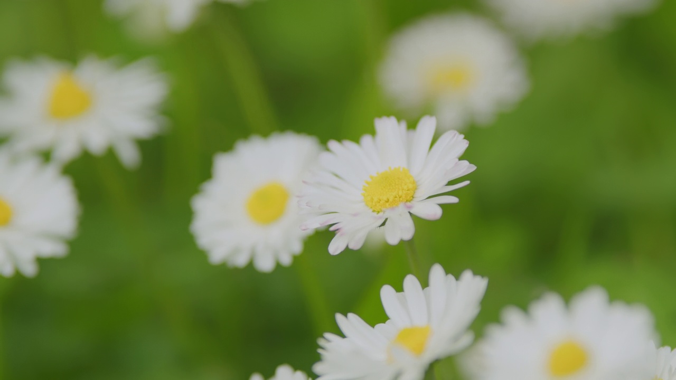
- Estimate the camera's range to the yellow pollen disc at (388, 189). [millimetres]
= 150
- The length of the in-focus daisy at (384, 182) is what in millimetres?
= 24
